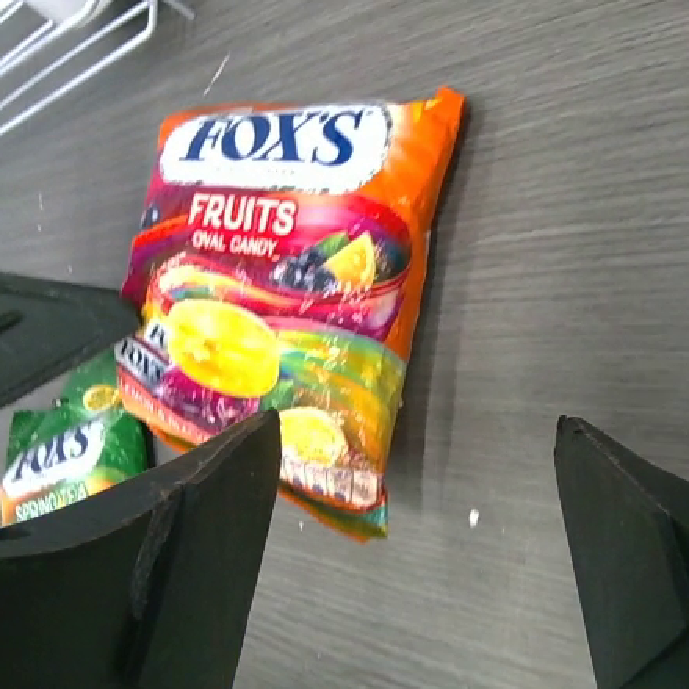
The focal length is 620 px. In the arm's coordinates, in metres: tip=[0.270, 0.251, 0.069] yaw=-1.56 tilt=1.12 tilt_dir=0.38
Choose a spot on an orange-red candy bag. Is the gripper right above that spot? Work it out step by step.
Orange-red candy bag: at (282, 246)
Going straight down, the gripper lands at: (515, 433)
Gap right in the picture ≈ -0.062 m
Gap up in the picture ≈ 0.061 m
Picture right, in the arm's axes = (cos(yaw), sin(yaw)) = (cos(-1.56), sin(-1.56)) = (0.011, -1.000)
Picture up, in the arm's axes = (-sin(yaw), cos(yaw)) = (1.000, 0.011)
Move = gap right × picture right + gap up × picture up = -0.062 × (0.011, -1.000) + 0.061 × (1.000, 0.011) = (0.060, 0.063) m
Target = tip + move = (0.270, 0.251) + (0.060, 0.063) = (0.330, 0.314) m
Length of the move = √(0.060² + 0.063²) = 0.087 m
Lined up (within 0.02 m)? 0.087 ≥ 0.02, so no
